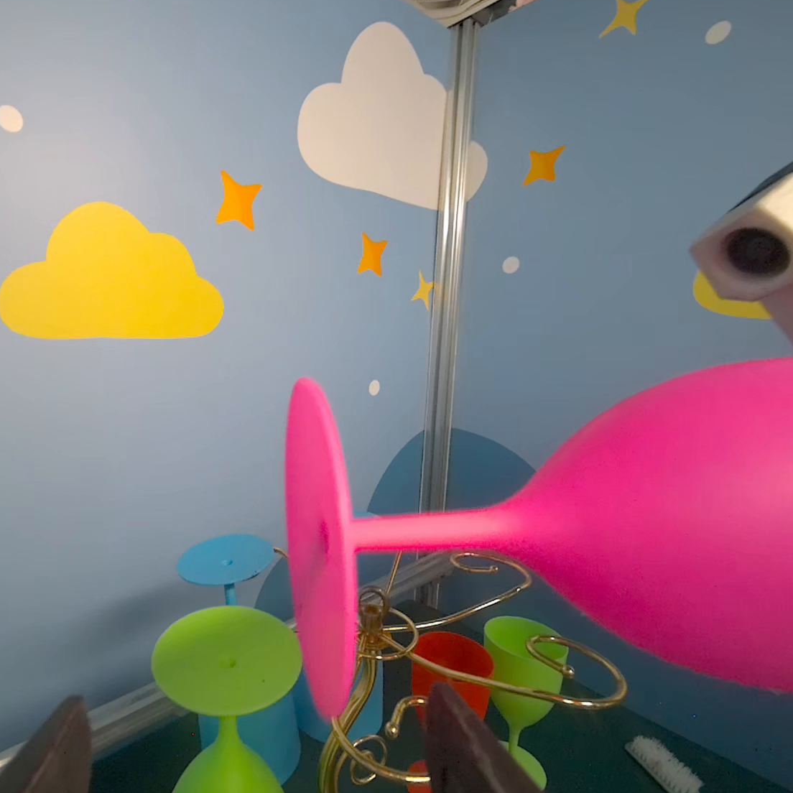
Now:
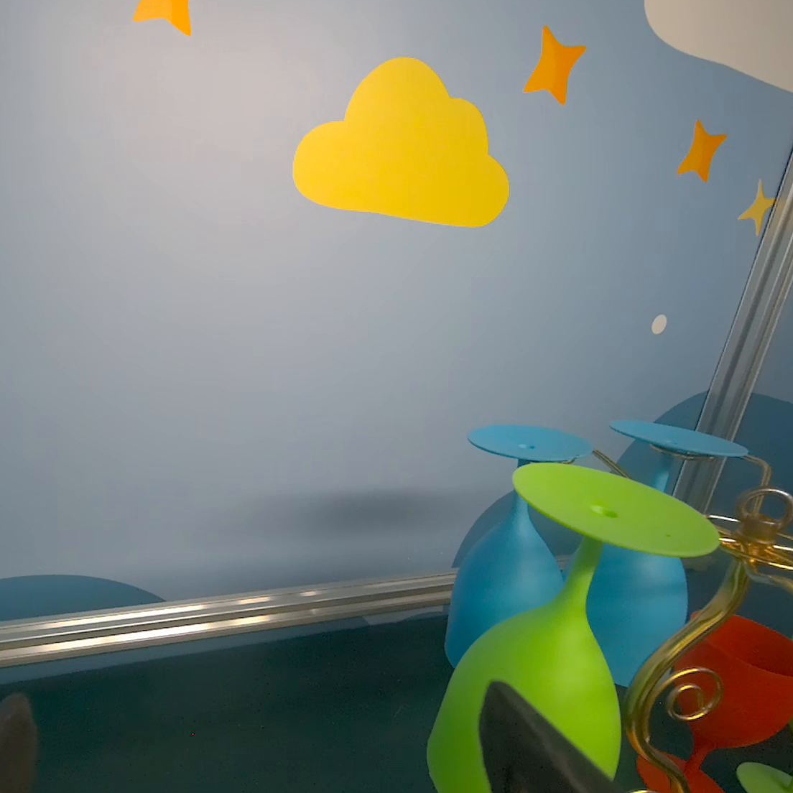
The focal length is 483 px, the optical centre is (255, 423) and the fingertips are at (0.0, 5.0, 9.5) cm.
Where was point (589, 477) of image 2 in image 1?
[223, 622]
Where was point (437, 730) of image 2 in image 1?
out of view
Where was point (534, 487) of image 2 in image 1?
[166, 655]
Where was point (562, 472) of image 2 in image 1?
[200, 625]
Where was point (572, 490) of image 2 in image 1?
[201, 645]
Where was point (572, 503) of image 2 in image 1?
[203, 658]
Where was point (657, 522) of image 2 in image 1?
[262, 666]
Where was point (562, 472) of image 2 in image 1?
[201, 623]
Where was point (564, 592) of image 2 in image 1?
[221, 735]
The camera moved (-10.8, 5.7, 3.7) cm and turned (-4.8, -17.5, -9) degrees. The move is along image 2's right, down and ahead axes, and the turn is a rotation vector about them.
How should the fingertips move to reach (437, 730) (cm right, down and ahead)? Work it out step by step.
Match in image 1: out of view, so can't triangulate
Estimated depth ≈ 24.6 cm
Right of the camera ≈ 9.2 cm
Down from the camera ≈ 14.5 cm
Offset = (right, down, depth) - fingertips = (9.2, 14.5, 24.6) - (0.0, 5.0, 9.5) = (9.2, 9.5, 15.1) cm
Between the fingers? no
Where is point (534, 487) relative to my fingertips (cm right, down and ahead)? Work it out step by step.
Match in image 1: (166, 655)
Lens distortion: small
With the camera's turn undone = (166, 655) rotated by (4.8, 17.5, 9) degrees = (284, 599)
Shift in x = 284 - 534 = -250 px
Pixels from centre = 284 - 255 = 29 px
Depth = (focal length × move right - pixels from centre × move ahead) / shift = (483 × (-10.8) - 29 × 3.7) / (-250) = (-5216.4 - 107.3) / (-250) = -5323.7 / (-250) = 21.3 cm
Right of the camera ≈ 12.3 cm
Down from the camera ≈ 2.6 cm
Offset = (right, down, depth) - fingertips = (12.3, 2.6, 21.3) - (0.0, 5.0, 9.5) = (12.3, -2.4, 11.8) cm
Between the fingers? no
